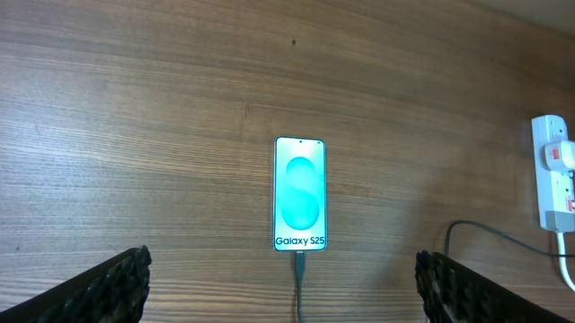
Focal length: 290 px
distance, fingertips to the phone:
28.6 centimeters.
